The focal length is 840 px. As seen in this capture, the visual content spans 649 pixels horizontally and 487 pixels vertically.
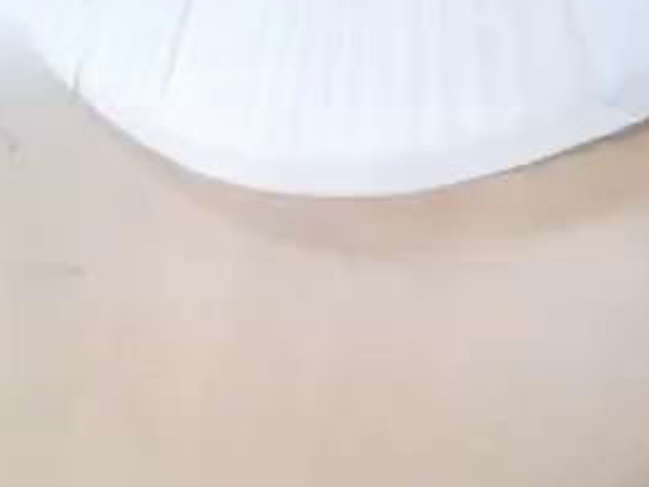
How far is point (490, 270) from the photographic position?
0.327 ft

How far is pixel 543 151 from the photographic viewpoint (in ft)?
0.308

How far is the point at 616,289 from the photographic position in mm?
94

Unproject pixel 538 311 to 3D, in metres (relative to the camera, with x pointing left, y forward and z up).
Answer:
(-0.022, 0.097, -0.008)

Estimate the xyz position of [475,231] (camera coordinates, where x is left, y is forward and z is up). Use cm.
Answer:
(-1.6, 10.1, 0.1)

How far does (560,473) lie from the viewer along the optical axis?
0.318ft

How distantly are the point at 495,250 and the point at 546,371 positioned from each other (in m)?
0.014

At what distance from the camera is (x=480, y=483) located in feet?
0.333

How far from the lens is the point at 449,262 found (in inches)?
4.02

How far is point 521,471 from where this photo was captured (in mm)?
99

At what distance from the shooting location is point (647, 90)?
0.295ft

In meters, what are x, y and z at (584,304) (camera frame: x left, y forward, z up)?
(-0.025, 0.095, -0.007)

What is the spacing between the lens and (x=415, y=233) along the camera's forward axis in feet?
0.343
